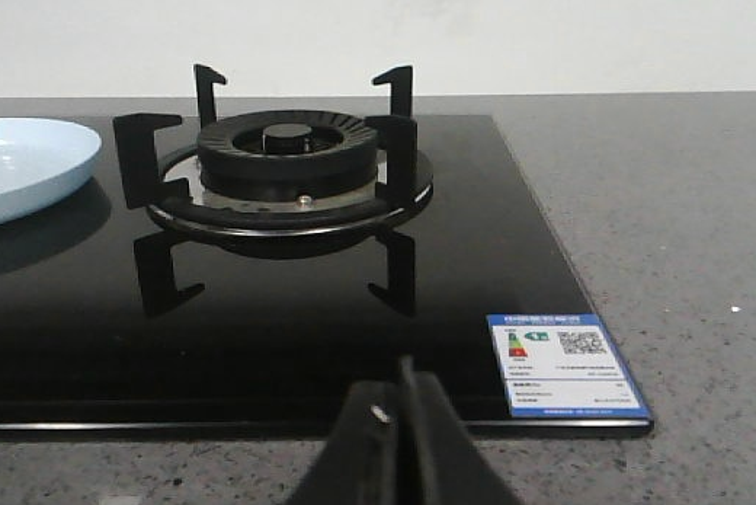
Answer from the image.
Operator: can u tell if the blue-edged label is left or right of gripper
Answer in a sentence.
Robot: Compared with the jaws, the blue-edged label is off to the right.
